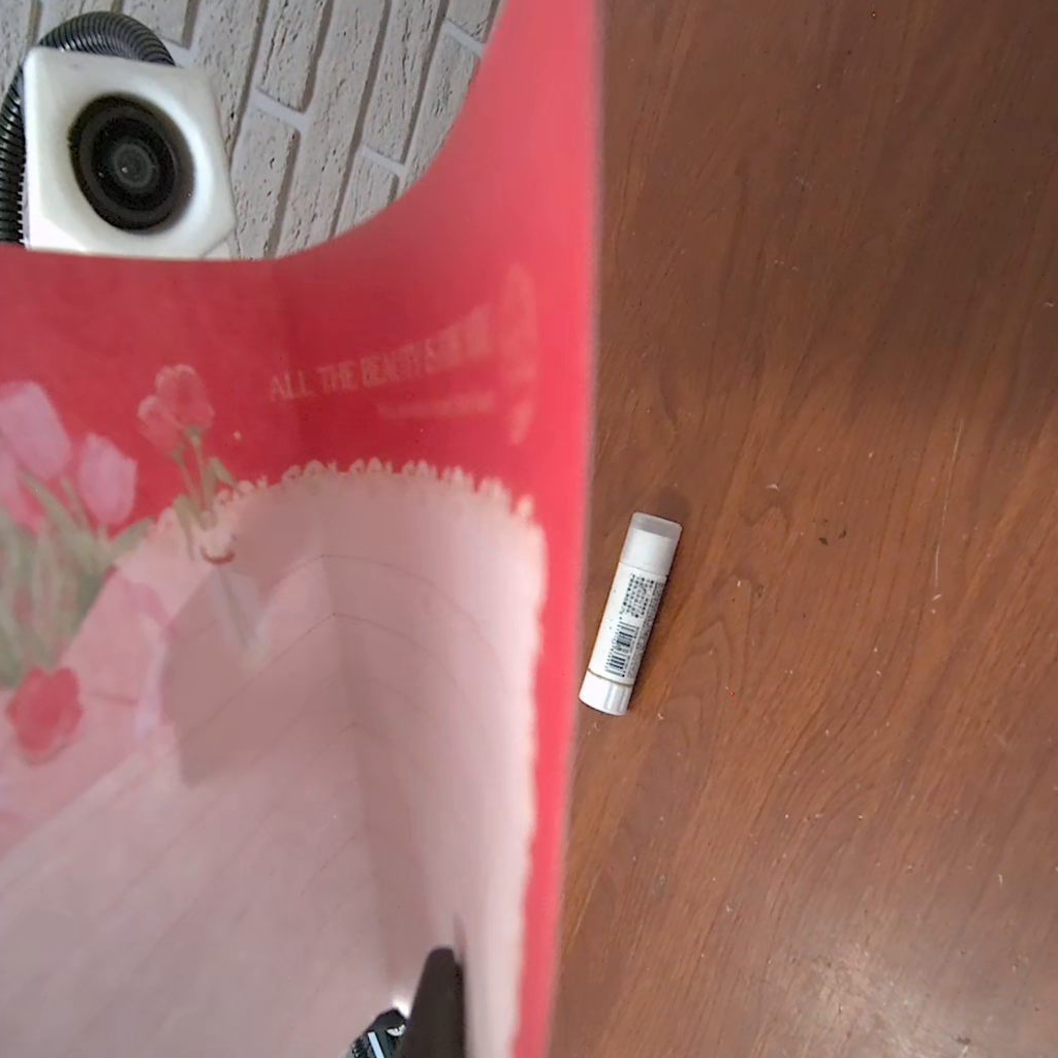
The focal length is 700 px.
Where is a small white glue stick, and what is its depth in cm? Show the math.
Position in the image: (651, 532)
Endpoints: (600, 711), (658, 517)
Size in pixels = √((658 - 600)² + (711 - 517)²) = 202 px
Actual size ≈ 9.8 cm
Depth = focal length × actual size / size in pixels = 700 × 9.8 / 202 = 34.0 cm
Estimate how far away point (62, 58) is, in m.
0.12
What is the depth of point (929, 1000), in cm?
23.6
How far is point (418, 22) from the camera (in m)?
0.59
